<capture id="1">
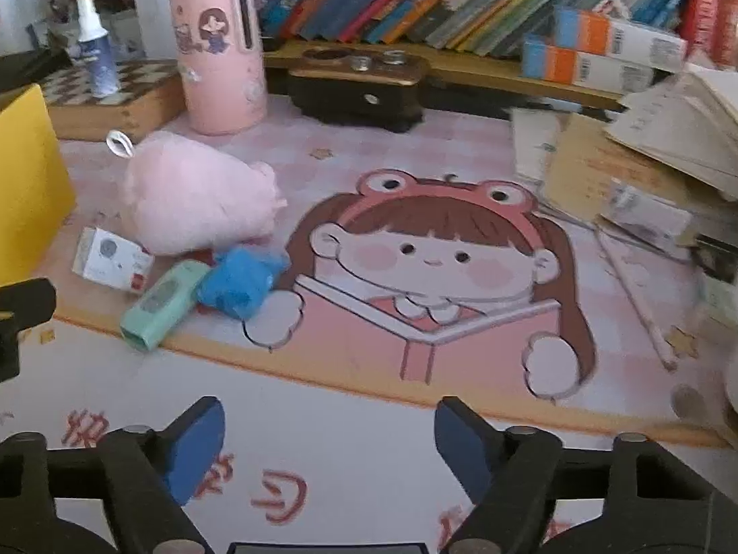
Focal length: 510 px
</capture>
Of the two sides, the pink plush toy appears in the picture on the left.
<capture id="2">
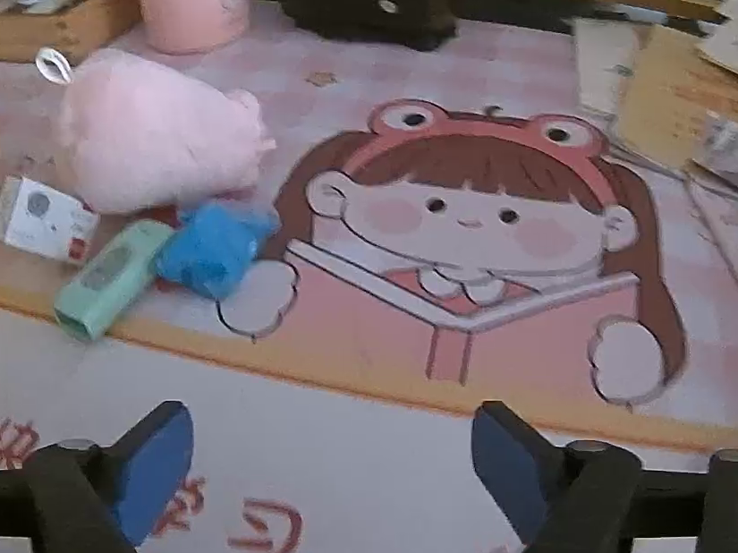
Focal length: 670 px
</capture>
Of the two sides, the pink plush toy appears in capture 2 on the left.
